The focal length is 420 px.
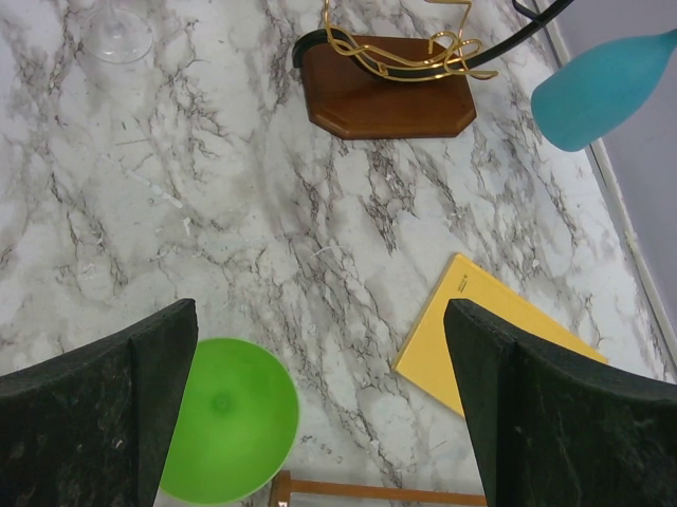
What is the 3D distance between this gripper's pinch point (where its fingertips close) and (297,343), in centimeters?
25.9

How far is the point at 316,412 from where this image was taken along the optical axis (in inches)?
15.13

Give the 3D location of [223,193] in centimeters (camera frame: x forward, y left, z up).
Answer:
(41.7, 11.7, 6.2)

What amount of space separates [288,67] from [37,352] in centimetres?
37.9

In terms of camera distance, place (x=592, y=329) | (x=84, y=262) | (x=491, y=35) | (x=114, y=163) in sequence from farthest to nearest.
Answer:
(x=491, y=35) → (x=592, y=329) → (x=114, y=163) → (x=84, y=262)

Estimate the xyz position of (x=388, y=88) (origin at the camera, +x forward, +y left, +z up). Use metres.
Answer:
(0.489, -0.057, 0.197)

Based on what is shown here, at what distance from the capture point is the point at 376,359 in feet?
1.35

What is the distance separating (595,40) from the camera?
1.899 ft

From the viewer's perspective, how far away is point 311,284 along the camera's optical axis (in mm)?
416

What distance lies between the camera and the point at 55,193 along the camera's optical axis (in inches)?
14.79

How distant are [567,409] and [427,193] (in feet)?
1.39

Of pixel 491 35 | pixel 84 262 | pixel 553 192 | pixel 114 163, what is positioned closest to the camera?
pixel 84 262

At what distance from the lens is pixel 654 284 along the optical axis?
538 mm

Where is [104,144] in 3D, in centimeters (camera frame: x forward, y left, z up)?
(39.9, 22.9, 10.8)

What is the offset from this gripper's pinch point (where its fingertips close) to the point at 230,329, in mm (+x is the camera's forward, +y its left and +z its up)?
(235, 95, -50)

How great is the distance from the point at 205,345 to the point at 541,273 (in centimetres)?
41.3

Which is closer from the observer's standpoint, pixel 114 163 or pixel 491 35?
pixel 114 163

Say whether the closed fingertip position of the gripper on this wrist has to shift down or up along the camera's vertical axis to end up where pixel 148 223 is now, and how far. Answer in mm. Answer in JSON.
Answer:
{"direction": "up", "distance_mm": 48}

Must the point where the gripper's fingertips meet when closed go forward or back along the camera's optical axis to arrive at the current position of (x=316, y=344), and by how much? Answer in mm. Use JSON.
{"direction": "forward", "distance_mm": 252}

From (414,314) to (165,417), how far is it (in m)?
0.34

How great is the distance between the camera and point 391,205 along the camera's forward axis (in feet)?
1.52

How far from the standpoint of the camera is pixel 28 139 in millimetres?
382

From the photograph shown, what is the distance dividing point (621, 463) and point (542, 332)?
17.10 inches

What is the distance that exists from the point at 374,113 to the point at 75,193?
1.038ft

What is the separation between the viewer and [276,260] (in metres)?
0.41

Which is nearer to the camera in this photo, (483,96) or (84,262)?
(84,262)

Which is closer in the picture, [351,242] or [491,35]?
[351,242]
